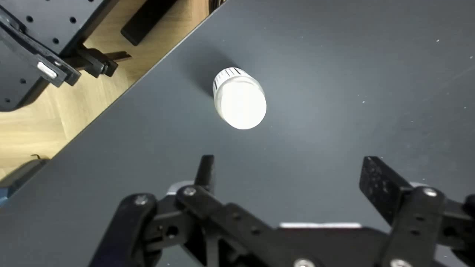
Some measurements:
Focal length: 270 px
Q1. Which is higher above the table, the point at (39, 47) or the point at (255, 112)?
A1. the point at (255, 112)

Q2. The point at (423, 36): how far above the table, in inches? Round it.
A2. 0in

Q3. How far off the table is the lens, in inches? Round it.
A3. 14in

